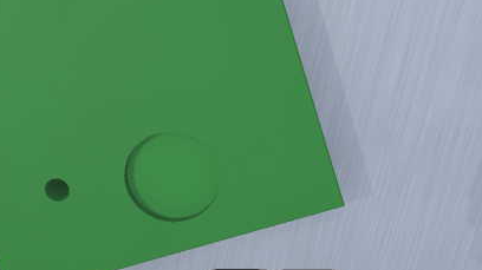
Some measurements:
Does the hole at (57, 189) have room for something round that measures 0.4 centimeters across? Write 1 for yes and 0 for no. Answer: 1
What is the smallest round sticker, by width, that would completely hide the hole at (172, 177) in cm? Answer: 3.1
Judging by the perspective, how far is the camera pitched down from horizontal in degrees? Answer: 73
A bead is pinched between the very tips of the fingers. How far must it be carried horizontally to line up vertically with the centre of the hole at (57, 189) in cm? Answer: 7.2
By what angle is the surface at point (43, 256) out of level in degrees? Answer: 0
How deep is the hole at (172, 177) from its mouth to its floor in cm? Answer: 0.3
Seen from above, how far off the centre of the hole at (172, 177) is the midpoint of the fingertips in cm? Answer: 3.5
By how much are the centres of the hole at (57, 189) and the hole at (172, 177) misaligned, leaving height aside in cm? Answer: 3.8
